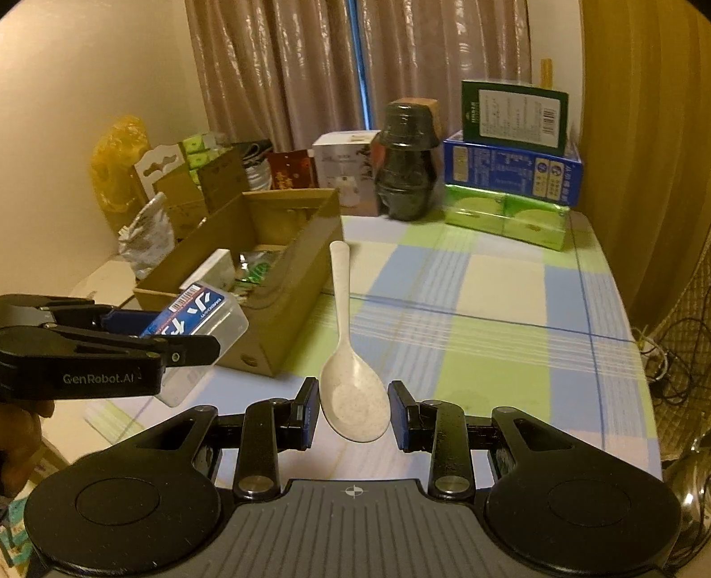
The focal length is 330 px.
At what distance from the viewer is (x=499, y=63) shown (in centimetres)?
117.8

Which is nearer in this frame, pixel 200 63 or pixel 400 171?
pixel 400 171

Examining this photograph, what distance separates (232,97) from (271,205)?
5.156ft

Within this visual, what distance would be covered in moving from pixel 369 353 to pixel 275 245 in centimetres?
37.2

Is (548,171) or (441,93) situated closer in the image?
(548,171)

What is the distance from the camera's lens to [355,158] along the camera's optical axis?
2.272 feet

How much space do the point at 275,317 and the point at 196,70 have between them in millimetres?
2050

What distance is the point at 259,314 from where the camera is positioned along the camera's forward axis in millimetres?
377

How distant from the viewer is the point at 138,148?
129.1 centimetres

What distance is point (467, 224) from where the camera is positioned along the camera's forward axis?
0.681m

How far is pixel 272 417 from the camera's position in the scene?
87mm

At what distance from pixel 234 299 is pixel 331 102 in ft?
5.467

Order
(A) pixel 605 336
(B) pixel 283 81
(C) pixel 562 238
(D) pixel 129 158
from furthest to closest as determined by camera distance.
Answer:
1. (B) pixel 283 81
2. (D) pixel 129 158
3. (C) pixel 562 238
4. (A) pixel 605 336

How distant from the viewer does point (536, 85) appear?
40.94 inches

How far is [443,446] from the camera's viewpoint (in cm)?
7.0

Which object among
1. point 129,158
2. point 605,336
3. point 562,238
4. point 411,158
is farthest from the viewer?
point 129,158

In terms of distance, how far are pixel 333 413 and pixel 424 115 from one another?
61.6 centimetres

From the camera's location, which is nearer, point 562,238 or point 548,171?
point 548,171

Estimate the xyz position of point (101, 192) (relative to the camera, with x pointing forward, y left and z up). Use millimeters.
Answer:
(1290, 1275, 511)

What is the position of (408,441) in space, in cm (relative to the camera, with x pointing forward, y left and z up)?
(9.8, -1.7, -4.8)

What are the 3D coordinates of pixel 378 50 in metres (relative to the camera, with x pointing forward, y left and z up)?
(1.323, -0.113, 1.152)

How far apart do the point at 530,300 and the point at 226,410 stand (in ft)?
1.581

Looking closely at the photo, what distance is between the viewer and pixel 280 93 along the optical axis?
61.40 inches
